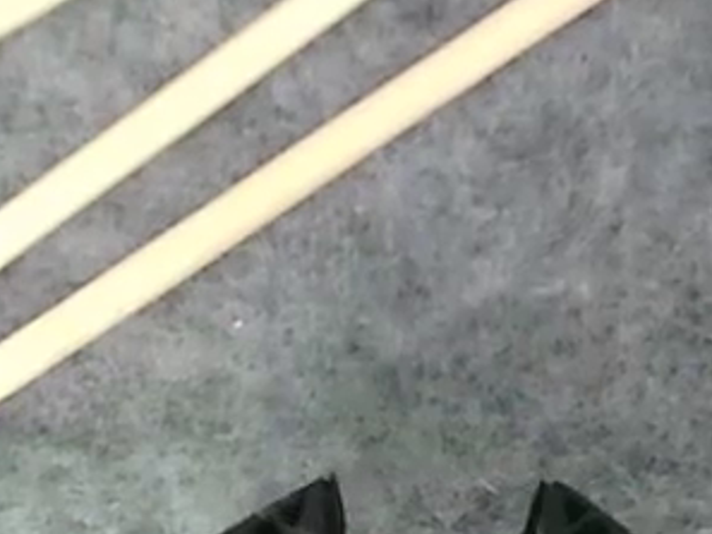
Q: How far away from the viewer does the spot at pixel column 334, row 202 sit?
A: The spot at pixel column 334, row 202 sits about 13.3 cm away.
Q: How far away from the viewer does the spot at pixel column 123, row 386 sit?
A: The spot at pixel column 123, row 386 sits about 13.4 cm away.
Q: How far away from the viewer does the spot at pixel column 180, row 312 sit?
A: The spot at pixel column 180, row 312 sits about 13.4 cm away.
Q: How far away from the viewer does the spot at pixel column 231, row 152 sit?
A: The spot at pixel column 231, row 152 sits about 13.2 cm away.
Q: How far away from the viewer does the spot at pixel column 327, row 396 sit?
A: The spot at pixel column 327, row 396 sits about 13.5 cm away.
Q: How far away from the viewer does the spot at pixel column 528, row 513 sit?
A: The spot at pixel column 528, row 513 sits about 13.4 cm away.
